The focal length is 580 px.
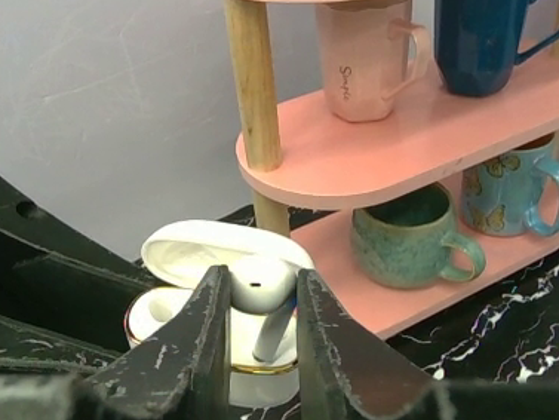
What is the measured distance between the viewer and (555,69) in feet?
1.937

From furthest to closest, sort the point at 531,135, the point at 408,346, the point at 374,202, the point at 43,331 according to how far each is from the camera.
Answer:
the point at 408,346, the point at 531,135, the point at 374,202, the point at 43,331

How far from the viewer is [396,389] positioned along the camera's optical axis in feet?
0.245

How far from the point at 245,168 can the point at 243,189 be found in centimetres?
31.5

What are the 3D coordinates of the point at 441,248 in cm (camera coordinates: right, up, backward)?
(15.4, -3.7, -55.5)

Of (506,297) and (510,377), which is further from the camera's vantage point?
(506,297)

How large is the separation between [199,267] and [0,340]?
0.192 feet

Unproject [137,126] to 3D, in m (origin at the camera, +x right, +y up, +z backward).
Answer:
(-0.167, 0.097, -0.679)

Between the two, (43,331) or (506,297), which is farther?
(506,297)

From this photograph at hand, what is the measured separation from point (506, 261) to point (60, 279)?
20.83 inches

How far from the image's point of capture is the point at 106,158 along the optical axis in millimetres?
673

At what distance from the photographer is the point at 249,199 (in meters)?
0.823

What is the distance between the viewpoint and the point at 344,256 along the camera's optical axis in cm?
63.9

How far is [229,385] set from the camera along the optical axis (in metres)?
0.153

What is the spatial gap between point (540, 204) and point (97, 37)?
50.5 centimetres

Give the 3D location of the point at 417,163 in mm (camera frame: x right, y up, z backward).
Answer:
(113, 38, -479)

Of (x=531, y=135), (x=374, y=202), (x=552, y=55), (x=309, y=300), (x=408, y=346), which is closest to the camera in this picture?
(x=309, y=300)

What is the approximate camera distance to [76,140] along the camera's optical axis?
64.4 centimetres

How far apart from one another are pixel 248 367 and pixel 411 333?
1.502ft

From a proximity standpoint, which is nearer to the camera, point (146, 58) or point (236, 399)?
point (236, 399)

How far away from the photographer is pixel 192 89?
0.699m

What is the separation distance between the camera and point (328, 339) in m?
0.097

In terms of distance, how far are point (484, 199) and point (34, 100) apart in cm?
48.6
